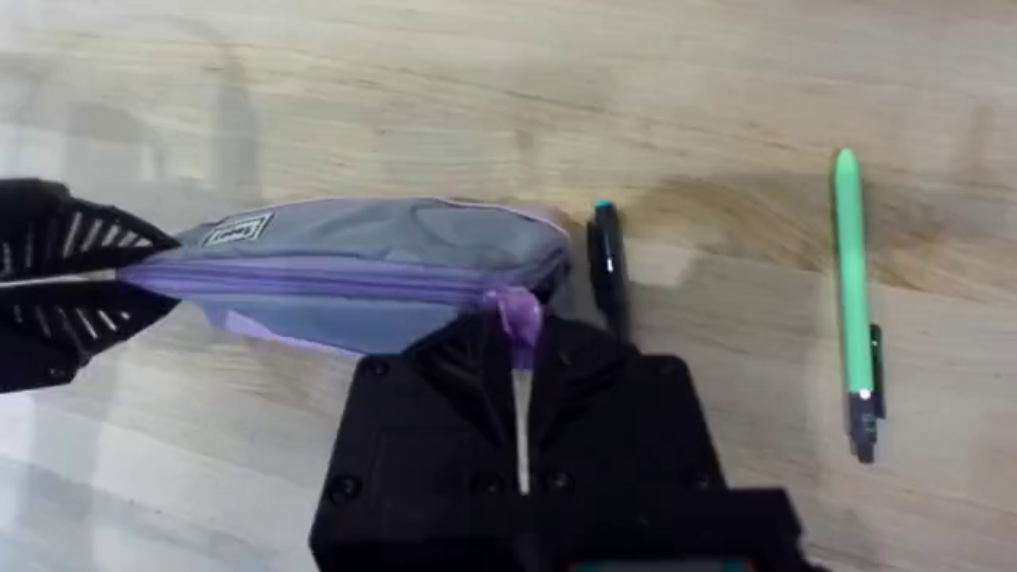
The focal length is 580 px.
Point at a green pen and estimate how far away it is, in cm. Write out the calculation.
Location: (860, 332)
Opposite edges: (850, 151), (869, 462)
Apparent size = sqrt((869 - 850)^2 + (462 - 151)^2) = 312 px
Physical size ≈ 14.5 cm
Distance from the camera = focal length * physical size / apparent size = 580 * 14.5 / 312 = 27.0 cm
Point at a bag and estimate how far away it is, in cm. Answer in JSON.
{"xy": [344, 275], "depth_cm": 22.9}
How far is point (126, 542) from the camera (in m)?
0.386
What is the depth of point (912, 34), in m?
0.268
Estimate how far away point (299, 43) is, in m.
0.343
